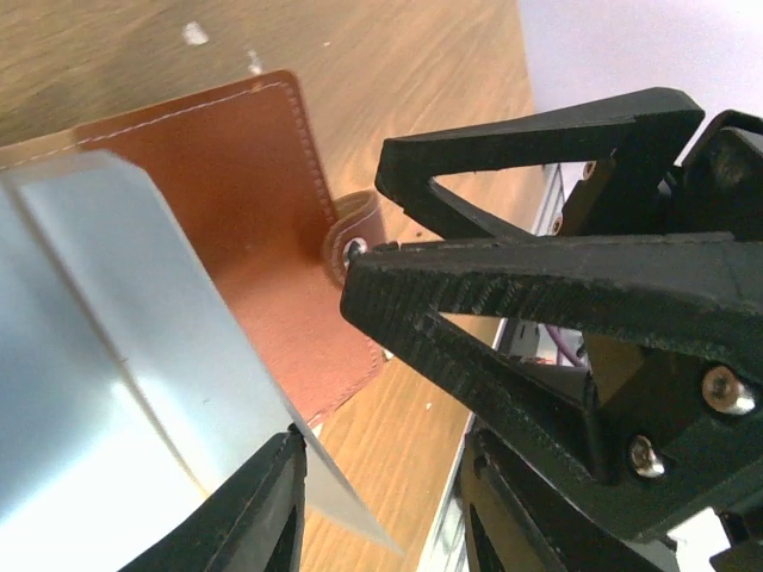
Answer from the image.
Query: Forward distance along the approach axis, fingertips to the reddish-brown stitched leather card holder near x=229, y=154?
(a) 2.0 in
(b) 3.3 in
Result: (a) 2.0 in
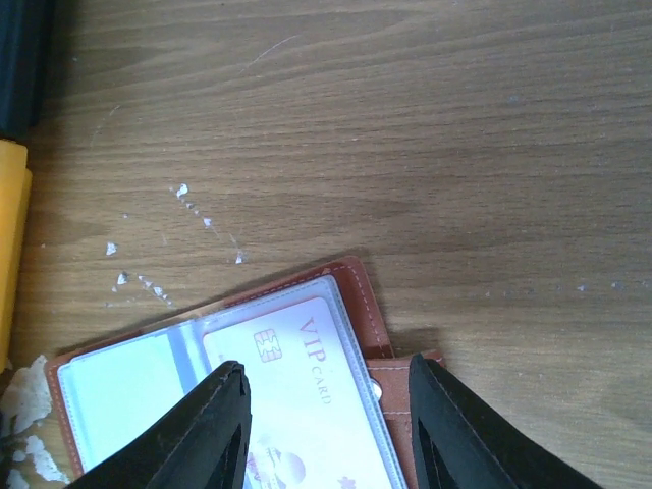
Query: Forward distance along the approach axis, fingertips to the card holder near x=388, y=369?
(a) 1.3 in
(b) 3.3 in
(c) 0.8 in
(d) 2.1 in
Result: (a) 1.3 in
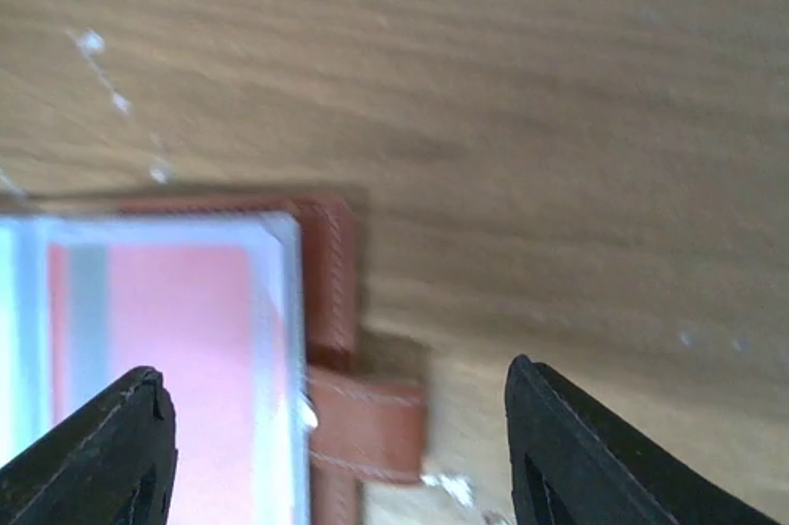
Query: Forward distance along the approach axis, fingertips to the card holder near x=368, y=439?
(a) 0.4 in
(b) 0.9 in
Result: (b) 0.9 in
